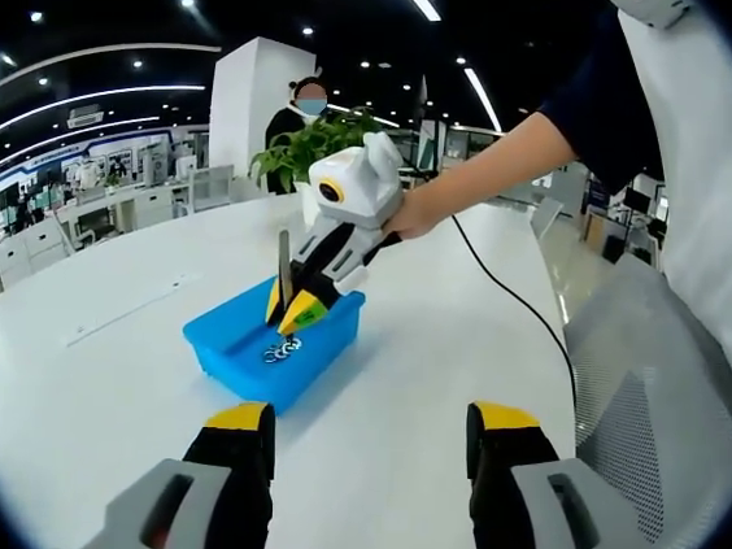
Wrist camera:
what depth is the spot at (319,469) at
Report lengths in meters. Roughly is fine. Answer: 0.16 m
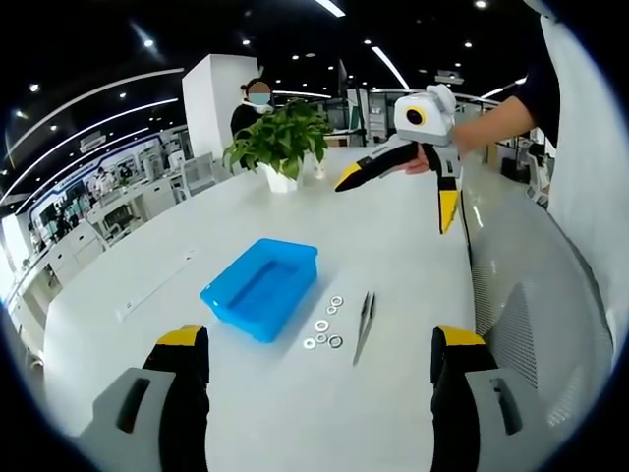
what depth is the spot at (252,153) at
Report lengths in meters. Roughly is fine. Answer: 0.63 m
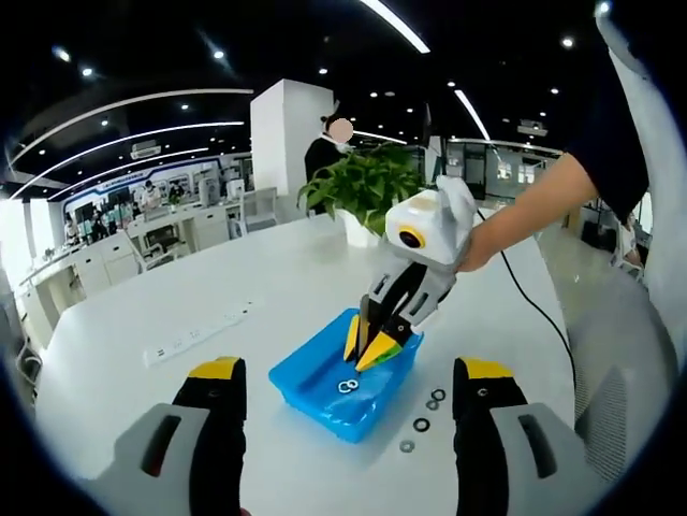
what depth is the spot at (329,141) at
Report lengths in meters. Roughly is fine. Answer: 1.44 m
